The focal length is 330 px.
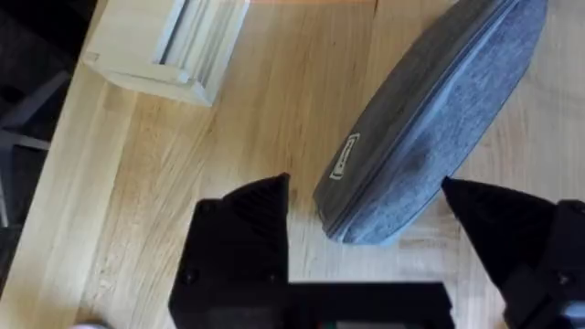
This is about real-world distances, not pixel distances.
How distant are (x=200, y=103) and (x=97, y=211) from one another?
0.487 feet

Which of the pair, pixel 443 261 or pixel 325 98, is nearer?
pixel 443 261

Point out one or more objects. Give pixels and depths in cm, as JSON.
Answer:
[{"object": "bag", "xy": [430, 128], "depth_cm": 20.4}]

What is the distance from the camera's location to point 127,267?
1.020ft

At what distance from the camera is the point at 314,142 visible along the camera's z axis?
1.008 ft

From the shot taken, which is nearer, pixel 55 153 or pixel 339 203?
pixel 339 203

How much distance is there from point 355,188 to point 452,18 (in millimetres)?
140

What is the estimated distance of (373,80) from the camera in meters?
0.311

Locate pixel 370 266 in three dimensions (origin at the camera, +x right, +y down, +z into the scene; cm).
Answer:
(6.6, 8.1, 27.3)

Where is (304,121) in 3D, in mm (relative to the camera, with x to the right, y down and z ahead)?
(14, -44, 314)

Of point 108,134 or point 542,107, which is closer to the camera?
point 542,107

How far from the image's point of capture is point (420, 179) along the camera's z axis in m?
0.225

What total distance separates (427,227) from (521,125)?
0.117 m

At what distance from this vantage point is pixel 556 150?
26.9 cm

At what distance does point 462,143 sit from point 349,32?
15.9 centimetres

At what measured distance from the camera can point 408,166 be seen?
207 millimetres

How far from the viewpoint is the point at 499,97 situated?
0.246 metres

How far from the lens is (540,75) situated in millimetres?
285
